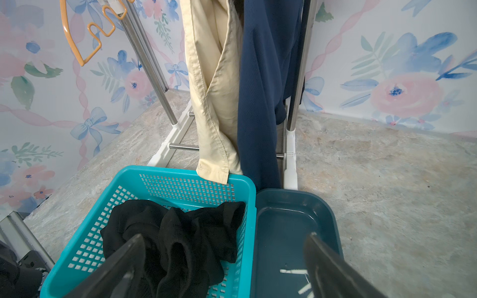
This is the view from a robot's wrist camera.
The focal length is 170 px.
<question>Fingertips to the dark blue bin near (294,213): how far in centimeters? A rough figure will do.</question>
<answer>That's about 34 centimetres.</answer>
<question>how far to the teal basket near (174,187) from the fingertips
In centimeters, please. A rough figure will do.</question>
<answer>Around 36 centimetres, I'd say.</answer>
